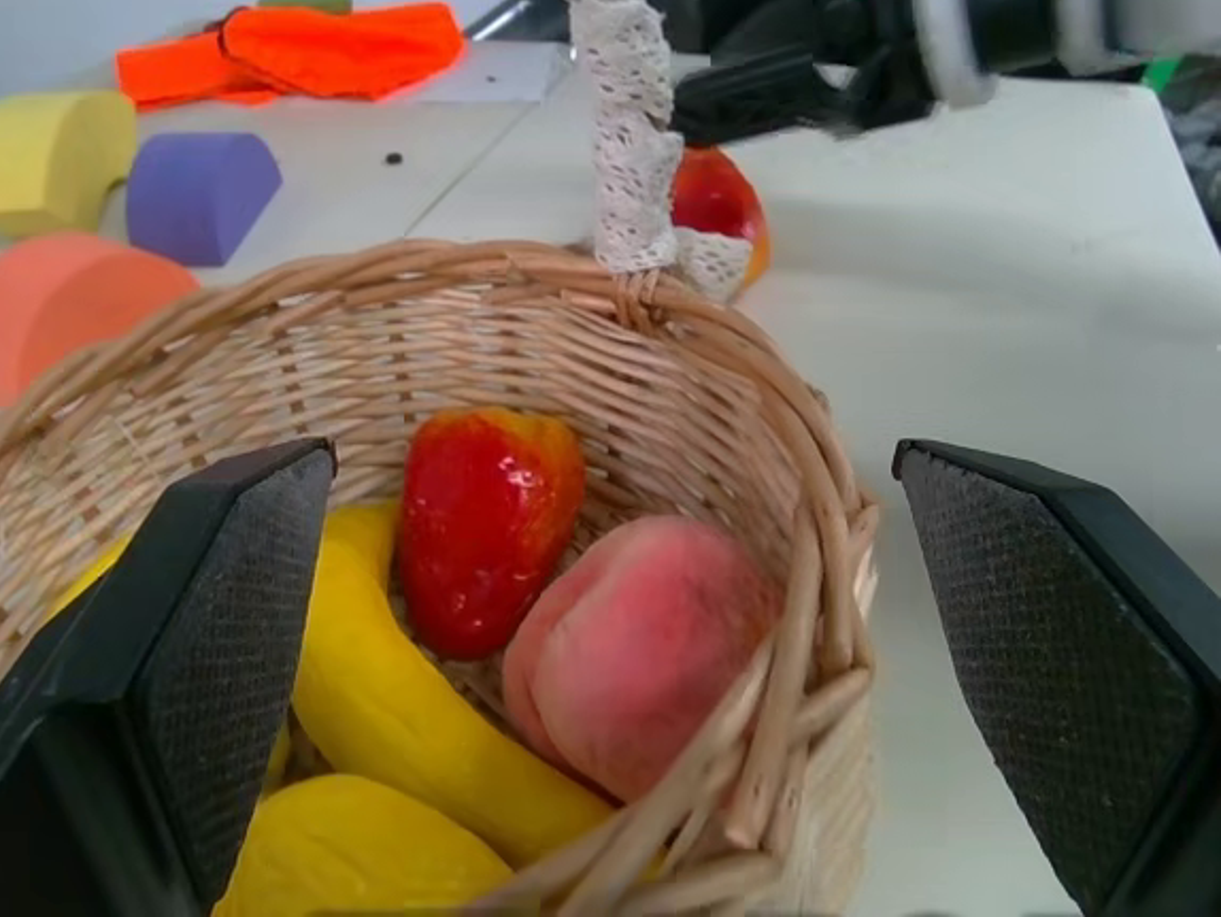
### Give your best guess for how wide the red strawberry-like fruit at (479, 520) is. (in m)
~0.047 meters.

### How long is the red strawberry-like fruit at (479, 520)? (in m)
~0.068 meters.

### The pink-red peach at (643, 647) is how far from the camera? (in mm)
~171 millimeters.

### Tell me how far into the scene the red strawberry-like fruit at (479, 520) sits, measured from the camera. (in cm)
~22.4 centimeters.

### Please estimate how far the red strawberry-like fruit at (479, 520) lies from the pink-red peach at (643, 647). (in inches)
~2.7 inches.

